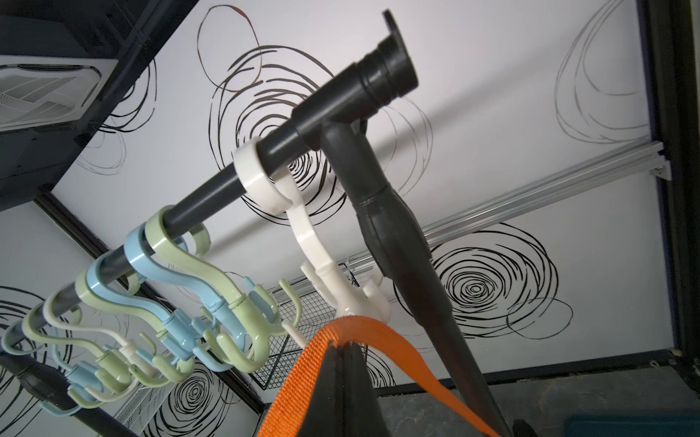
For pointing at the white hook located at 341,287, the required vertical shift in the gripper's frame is down.
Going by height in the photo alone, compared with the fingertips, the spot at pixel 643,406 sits lower.
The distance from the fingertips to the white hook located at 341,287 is 6.3 centimeters.
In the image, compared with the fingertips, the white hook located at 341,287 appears higher.
